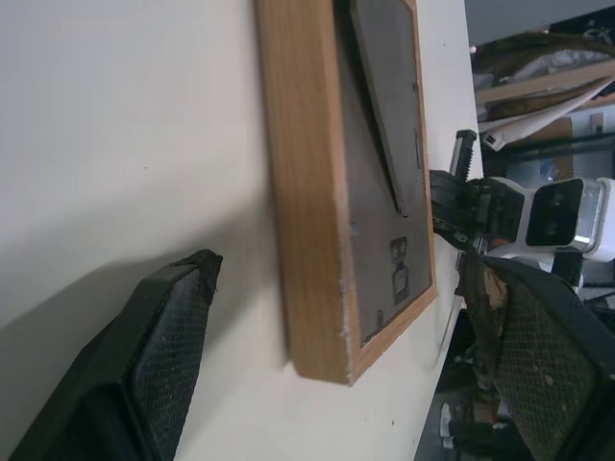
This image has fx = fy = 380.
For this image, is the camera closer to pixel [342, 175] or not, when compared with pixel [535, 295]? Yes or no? no
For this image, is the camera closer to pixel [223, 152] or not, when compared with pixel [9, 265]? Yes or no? no
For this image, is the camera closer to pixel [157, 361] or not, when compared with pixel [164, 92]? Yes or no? yes
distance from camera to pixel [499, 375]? I'd say 0.081 m.
